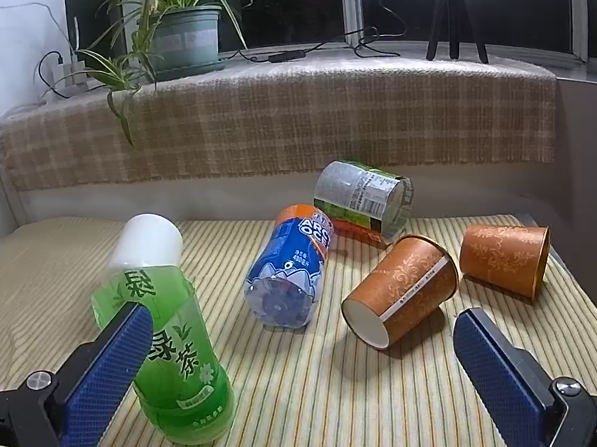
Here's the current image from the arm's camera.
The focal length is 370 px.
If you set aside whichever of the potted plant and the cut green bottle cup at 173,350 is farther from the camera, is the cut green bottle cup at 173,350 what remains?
yes
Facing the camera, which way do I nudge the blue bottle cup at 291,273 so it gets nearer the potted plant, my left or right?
right
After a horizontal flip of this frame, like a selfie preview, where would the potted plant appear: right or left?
right
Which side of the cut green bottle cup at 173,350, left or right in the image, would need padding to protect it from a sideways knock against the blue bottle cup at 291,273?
right
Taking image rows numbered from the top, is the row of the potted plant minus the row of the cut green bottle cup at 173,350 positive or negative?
negative
